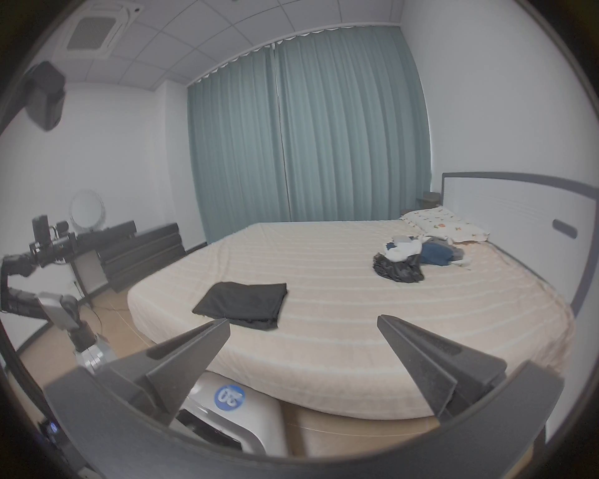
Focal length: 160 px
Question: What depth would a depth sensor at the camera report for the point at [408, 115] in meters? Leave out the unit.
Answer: 1.27

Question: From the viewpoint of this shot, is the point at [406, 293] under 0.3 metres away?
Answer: No

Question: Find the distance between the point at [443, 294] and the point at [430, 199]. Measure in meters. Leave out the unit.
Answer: 1.39

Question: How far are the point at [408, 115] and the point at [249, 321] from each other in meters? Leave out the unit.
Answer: 2.24

